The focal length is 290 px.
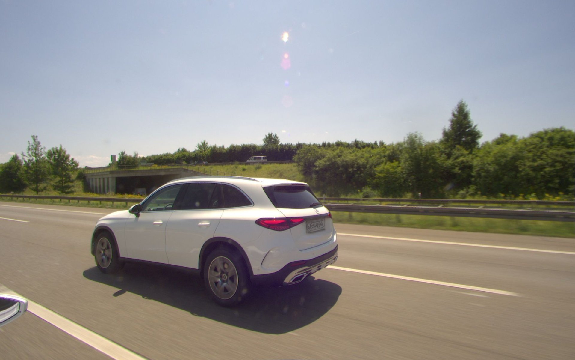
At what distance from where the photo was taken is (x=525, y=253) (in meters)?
6.72

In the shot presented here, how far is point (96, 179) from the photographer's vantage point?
71816 millimetres

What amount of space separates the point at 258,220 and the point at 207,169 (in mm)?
56830

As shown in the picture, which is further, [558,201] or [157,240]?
[558,201]

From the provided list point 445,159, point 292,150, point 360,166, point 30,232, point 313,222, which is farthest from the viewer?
point 292,150

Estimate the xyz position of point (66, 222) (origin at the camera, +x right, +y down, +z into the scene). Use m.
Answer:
(-9.90, 1.57, 13.18)

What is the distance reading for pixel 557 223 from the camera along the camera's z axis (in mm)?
9641

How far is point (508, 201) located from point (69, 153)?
2236 inches

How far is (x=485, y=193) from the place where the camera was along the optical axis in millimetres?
27761

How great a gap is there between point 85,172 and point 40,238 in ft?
273

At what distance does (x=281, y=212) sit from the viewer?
339cm

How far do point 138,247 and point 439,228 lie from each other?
387 inches

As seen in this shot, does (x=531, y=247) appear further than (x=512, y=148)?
No

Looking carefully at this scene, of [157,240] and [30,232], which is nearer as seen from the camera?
[157,240]

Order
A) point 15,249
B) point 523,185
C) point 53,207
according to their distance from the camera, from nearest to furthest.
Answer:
point 15,249, point 53,207, point 523,185

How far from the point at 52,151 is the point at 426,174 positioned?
5294 cm

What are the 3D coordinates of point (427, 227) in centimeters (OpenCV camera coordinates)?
(516, 147, 1084)

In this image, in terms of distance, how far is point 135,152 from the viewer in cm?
6747

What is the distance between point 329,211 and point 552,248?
735cm

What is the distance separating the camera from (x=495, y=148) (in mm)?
30021

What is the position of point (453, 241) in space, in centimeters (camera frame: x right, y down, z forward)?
(474, 153, 841)

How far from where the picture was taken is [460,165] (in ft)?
99.7

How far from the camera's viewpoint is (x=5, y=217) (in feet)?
49.4
